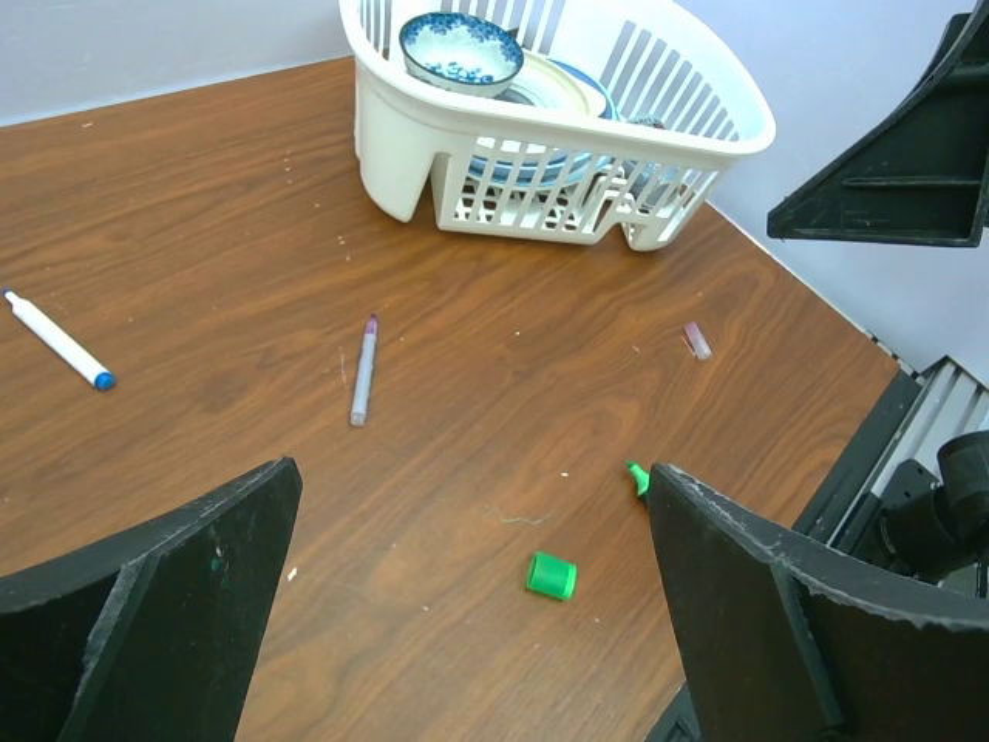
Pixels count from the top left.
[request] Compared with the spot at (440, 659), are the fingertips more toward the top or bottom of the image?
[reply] top
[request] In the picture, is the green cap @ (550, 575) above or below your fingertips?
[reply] below
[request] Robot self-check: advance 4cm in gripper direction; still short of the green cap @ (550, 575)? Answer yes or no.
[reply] yes
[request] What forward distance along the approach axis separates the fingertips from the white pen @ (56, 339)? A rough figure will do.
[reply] approx. 22cm
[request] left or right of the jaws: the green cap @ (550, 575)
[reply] right
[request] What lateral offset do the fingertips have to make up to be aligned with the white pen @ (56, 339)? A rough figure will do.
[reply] left: 30cm
